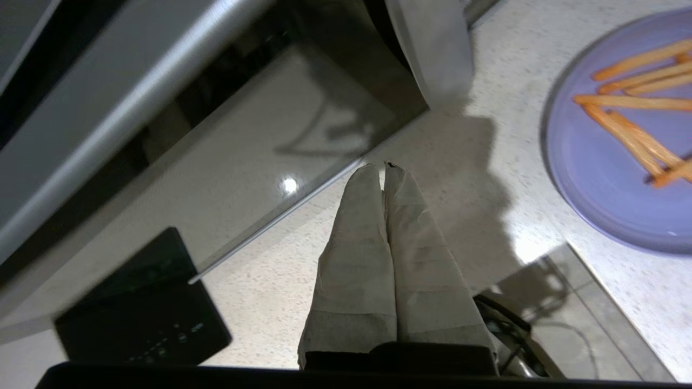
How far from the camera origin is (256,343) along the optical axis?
434mm

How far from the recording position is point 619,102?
0.30 m

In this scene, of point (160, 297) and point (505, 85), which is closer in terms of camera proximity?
point (505, 85)

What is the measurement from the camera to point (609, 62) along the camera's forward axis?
303mm

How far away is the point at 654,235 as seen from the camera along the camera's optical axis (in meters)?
0.30

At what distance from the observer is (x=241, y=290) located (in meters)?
0.44

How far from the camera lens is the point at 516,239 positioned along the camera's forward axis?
338 millimetres

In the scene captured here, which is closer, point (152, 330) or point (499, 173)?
point (499, 173)

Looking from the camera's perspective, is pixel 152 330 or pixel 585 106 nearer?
pixel 585 106

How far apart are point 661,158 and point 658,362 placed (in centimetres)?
18.2

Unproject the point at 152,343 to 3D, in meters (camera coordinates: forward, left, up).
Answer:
(0.479, 0.268, -0.203)

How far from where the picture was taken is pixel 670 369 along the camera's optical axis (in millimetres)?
303

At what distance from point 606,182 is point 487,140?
0.357 ft

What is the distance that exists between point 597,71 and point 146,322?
1.972 feet

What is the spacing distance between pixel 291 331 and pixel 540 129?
1.142ft

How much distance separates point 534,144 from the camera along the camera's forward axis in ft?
1.08

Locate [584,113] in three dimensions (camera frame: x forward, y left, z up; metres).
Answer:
(0.312, -0.216, 0.076)

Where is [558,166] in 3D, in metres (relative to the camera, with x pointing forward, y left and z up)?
(0.314, -0.193, 0.028)

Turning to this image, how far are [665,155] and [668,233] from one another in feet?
0.22

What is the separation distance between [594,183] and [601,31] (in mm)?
136

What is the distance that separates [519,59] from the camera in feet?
1.07
